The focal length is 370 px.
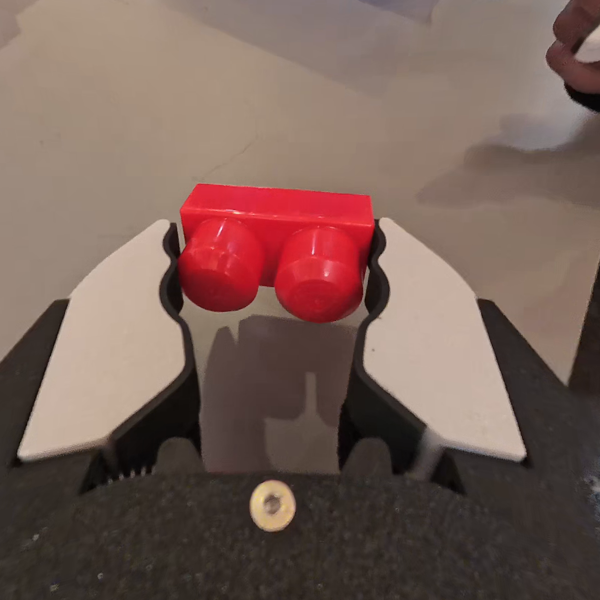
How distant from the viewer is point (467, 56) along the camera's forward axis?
243mm

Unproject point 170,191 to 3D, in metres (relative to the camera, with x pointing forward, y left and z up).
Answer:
(0.209, 0.078, 0.066)

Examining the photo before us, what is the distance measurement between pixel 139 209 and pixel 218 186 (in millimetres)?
105

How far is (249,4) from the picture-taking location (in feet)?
0.853

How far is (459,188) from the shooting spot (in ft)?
0.693

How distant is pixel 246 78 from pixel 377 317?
22.6 centimetres

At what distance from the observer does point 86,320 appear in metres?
0.082

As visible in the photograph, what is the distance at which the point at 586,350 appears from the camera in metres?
0.253

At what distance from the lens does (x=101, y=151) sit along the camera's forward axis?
0.218 metres

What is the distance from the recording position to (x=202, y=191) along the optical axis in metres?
0.123

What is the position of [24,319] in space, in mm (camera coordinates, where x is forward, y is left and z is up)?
(187, 143, -8)

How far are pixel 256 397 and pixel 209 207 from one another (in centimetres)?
9.7

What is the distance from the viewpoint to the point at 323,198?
123 mm

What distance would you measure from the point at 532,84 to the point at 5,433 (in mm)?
313

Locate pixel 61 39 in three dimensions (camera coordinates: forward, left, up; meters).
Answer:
(0.247, 0.183, 0.201)

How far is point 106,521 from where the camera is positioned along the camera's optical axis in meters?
0.051

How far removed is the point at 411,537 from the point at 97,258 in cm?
19.9

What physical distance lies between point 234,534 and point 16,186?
0.820 ft
